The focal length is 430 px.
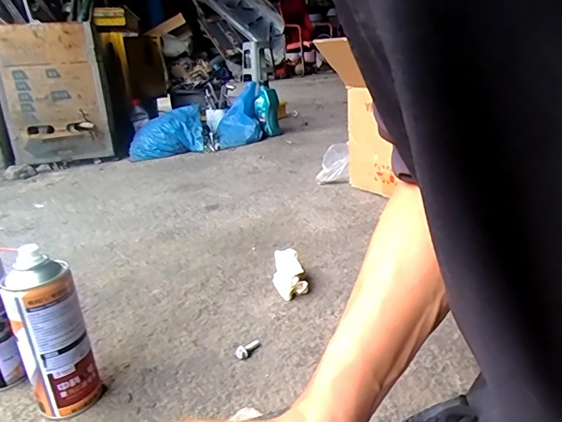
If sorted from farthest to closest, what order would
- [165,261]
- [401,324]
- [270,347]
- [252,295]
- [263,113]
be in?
1. [263,113]
2. [165,261]
3. [252,295]
4. [270,347]
5. [401,324]

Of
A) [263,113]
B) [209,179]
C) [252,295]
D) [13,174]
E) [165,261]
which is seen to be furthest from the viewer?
[263,113]

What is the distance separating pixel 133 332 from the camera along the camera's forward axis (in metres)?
0.611

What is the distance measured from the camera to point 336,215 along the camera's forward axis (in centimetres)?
95.8

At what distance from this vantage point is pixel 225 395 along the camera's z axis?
1.576ft

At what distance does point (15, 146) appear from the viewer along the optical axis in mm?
1555

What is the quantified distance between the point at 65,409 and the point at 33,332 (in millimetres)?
99

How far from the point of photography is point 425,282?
0.970 ft

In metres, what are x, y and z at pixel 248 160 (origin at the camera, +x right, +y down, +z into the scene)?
(-0.111, -0.171, 1.474)

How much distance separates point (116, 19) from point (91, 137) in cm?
60.8

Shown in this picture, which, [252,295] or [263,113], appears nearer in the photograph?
[252,295]

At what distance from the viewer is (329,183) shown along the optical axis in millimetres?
1148

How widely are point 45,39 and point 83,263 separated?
96.9 cm

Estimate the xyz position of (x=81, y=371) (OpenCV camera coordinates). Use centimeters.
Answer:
(-21.3, 17.2, 46.5)

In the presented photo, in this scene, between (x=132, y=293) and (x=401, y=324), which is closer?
(x=401, y=324)

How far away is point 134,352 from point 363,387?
40.6cm

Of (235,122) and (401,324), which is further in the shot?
(235,122)

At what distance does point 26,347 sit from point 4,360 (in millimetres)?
105

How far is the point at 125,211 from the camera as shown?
3.625ft

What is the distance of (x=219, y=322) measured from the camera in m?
0.613

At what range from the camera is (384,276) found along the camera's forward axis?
299mm

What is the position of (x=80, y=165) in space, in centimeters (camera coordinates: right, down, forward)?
(-73.9, -16.9, 160.4)

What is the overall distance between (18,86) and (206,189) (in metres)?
0.815
